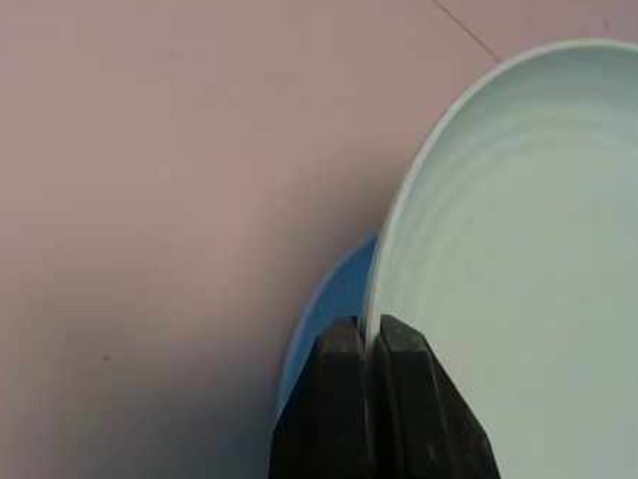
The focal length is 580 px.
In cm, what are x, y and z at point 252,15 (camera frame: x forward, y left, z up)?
(28.8, 3.3, 11.0)

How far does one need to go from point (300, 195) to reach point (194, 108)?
0.189 feet

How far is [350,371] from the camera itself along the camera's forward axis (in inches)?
3.60

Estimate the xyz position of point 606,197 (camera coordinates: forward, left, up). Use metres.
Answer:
(0.171, -0.085, 0.012)

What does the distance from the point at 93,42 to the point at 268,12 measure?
9.4 cm

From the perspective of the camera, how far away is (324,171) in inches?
10.15

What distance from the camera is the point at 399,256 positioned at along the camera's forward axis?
13.8cm

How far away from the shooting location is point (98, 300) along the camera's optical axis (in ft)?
0.612

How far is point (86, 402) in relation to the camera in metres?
0.170

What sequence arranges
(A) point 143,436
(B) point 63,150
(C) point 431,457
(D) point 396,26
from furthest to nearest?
(D) point 396,26
(B) point 63,150
(A) point 143,436
(C) point 431,457

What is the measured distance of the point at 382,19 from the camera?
13.16 inches

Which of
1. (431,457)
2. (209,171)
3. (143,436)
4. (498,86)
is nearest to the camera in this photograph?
(431,457)

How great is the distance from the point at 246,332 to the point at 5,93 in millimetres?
124

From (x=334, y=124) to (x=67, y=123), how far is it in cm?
11.8

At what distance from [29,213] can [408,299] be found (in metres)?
0.132

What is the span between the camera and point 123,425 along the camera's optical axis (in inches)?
6.74

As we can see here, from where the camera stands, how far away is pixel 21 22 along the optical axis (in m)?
0.227

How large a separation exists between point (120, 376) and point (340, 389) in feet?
0.375

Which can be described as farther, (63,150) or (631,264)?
(63,150)

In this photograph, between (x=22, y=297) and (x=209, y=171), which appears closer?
(x=22, y=297)

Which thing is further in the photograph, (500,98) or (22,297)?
(22,297)

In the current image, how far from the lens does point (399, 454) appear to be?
75mm

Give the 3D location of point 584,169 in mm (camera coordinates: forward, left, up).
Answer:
(170, -78, 20)
